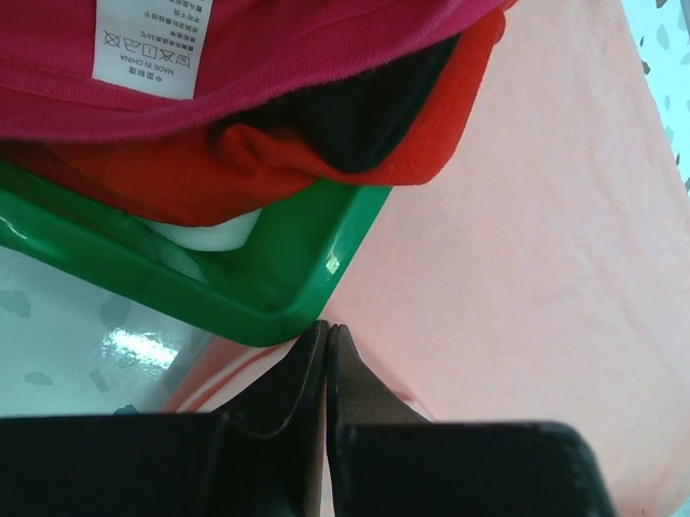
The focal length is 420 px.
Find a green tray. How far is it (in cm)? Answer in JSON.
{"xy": [254, 295], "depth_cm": 12.7}
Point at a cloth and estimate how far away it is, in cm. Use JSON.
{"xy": [202, 177], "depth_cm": 11.8}
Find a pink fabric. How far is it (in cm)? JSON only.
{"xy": [266, 49], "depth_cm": 10.6}
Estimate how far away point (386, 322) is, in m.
0.23
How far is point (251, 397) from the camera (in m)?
0.08
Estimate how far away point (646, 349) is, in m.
0.40
